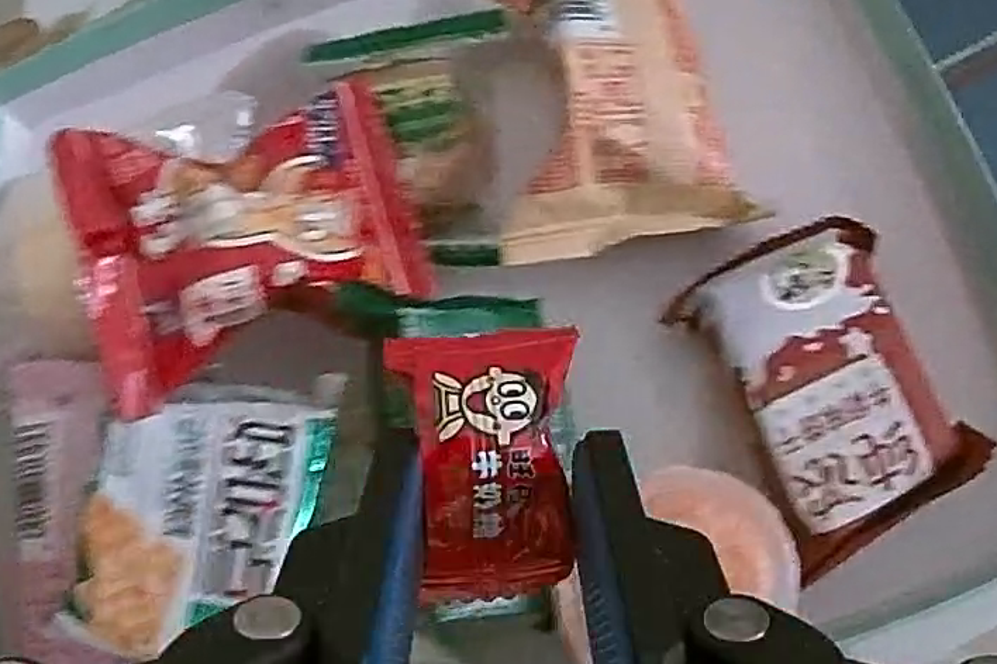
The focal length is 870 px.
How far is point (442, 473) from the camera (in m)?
0.11
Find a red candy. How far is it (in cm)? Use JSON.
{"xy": [187, 246], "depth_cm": 18.2}
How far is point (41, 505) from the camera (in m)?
0.19
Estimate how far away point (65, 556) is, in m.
0.18
